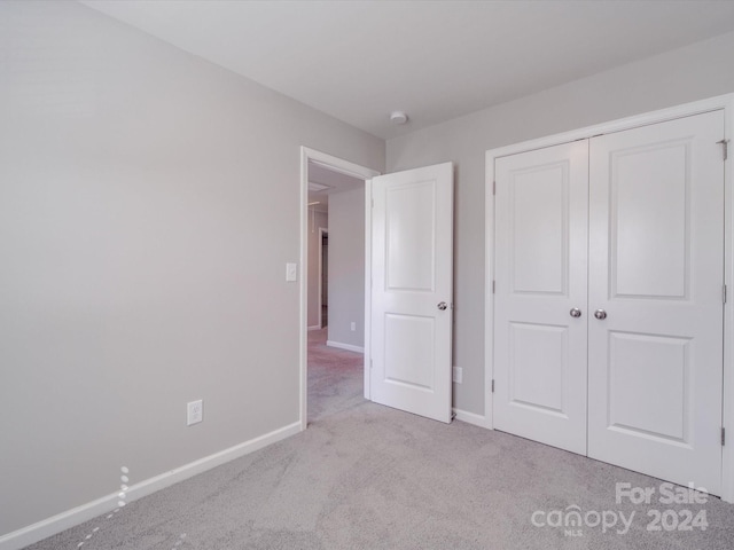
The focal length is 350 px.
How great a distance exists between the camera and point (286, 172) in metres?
2.47

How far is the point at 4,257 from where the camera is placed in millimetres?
1448

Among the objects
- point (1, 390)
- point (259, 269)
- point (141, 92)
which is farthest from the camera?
point (259, 269)

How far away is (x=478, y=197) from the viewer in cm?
271

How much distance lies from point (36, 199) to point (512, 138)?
2.75 meters

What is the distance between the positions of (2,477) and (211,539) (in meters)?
0.88

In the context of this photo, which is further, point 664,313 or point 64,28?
point 664,313

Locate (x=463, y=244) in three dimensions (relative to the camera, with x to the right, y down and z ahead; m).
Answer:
(0.76, -0.24, 2.79)

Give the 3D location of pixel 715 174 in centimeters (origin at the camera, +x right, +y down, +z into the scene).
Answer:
(180, -52, 183)

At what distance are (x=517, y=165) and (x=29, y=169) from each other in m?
2.70

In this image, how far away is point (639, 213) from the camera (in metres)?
2.04

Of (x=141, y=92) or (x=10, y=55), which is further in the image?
(x=141, y=92)

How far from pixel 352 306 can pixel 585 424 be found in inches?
143

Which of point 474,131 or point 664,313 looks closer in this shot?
point 664,313

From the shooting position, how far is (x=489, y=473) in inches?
80.3

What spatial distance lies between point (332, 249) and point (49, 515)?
4556 millimetres

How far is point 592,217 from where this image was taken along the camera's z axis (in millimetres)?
2193

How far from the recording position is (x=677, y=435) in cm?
194

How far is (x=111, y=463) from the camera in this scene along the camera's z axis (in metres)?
1.73

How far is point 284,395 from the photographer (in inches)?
98.3

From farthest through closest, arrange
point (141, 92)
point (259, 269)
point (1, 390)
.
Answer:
1. point (259, 269)
2. point (141, 92)
3. point (1, 390)

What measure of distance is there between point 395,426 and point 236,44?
2.67 m

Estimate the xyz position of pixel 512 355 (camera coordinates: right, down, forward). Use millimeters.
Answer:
(1040, 579, 2543)
